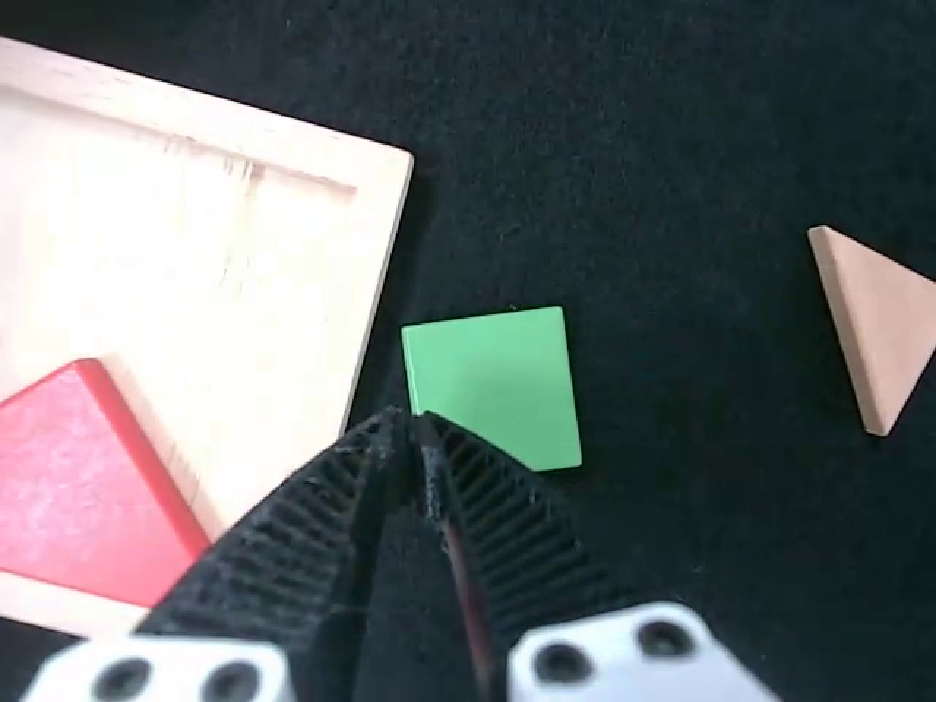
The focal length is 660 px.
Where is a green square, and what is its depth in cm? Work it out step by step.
Location: (493, 383)
Edges: (409, 407), (572, 385)
Span in pixels = sqrt((572 - 409)^2 + (407 - 385)^2) = 164 px
Actual span ≈ 3.7 cm
Distance = focal length * actual span / span in pixels = 660 * 3.7 / 164 = 14.9 cm
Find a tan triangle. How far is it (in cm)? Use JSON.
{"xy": [878, 329], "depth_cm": 15.6}
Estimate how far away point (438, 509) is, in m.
0.117
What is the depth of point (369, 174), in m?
0.152
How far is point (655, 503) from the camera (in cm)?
15.9
